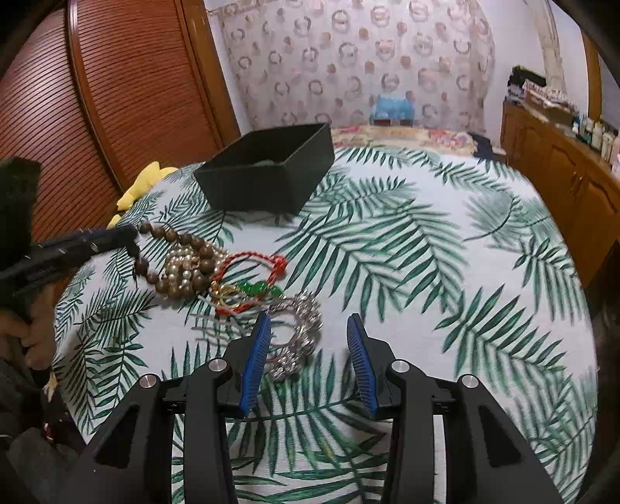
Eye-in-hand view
Pick the farther one: the spot at <148, 365> or the spot at <383, 73>. Answer: The spot at <383, 73>
How much distance separates the camera from the spot at <403, 118>? Answer: ~1.53 metres
does the spot at <114, 333> exceed 0.11 metres in distance from the camera Answer: Yep
